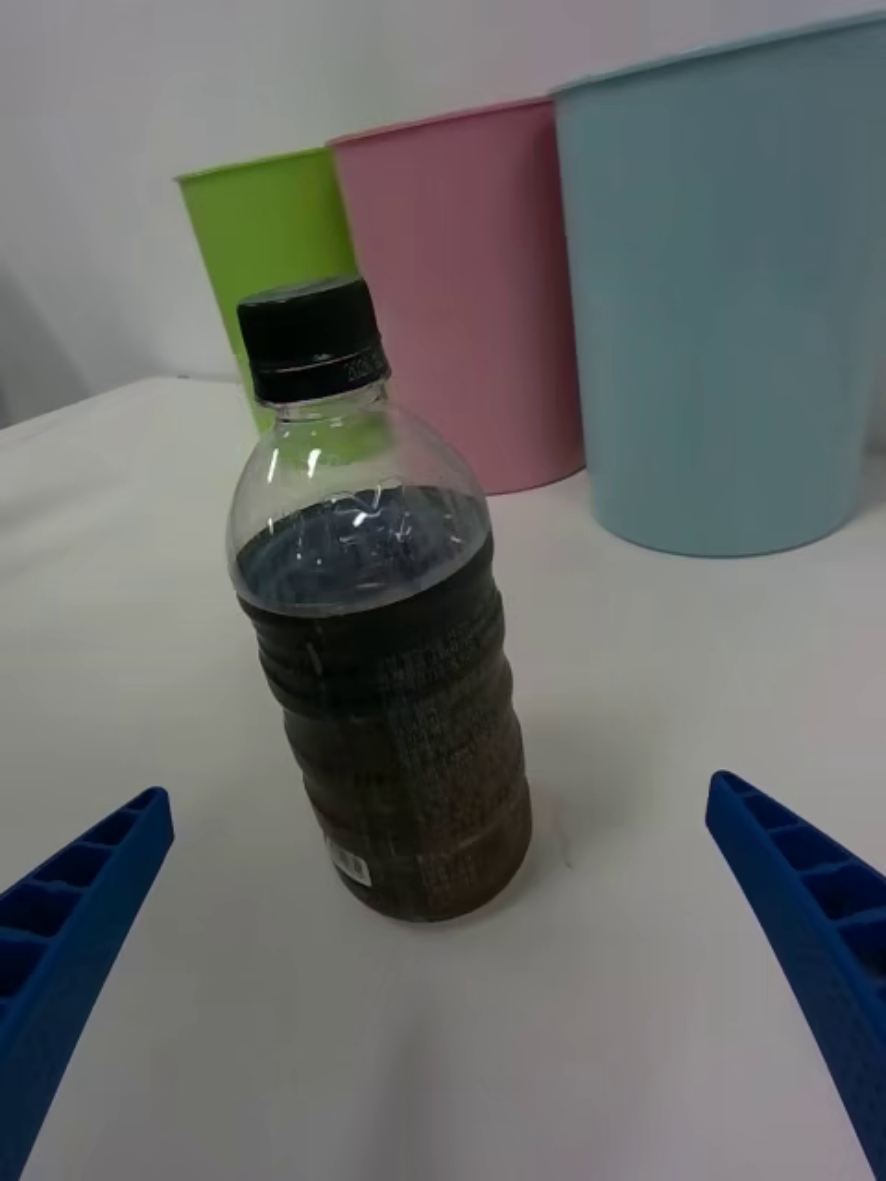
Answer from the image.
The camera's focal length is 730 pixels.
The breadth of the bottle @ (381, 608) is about 62 millimetres.
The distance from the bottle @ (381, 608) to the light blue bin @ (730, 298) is 240 millimetres.
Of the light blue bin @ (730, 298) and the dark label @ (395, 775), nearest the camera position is the dark label.
